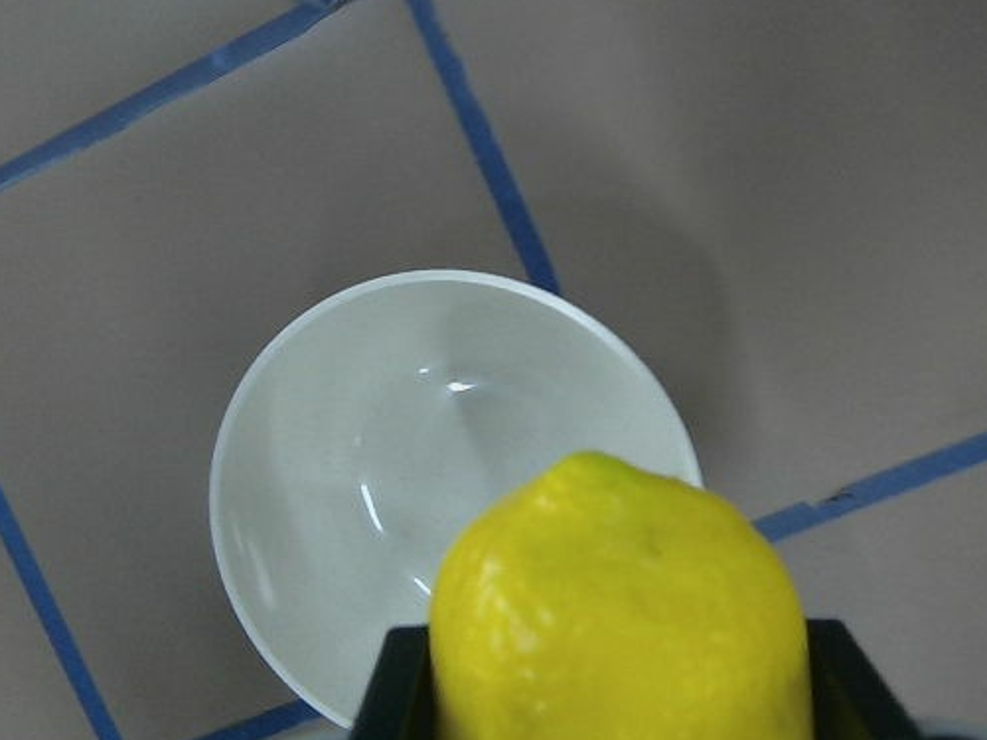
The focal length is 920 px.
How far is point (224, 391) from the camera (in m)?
0.357
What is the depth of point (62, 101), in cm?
35.0
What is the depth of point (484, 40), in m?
0.326
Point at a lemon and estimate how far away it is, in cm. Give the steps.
Location: (622, 644)
Endpoints: (431, 631), (804, 631)
Size in pixels = 804 - 431 = 373 px
True size ≈ 5.7 cm
Depth = focal length * true size / size in pixels = 920 * 5.7 / 373 = 14.1 cm
